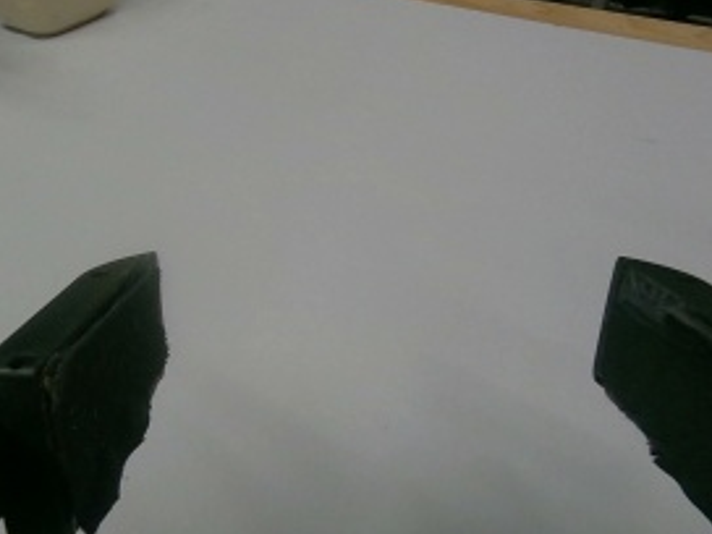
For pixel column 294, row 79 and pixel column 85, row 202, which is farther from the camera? Pixel column 294, row 79.
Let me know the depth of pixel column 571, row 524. Around 161 millimeters.
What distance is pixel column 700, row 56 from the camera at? Around 362 millimeters.
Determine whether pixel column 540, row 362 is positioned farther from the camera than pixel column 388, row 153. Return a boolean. False
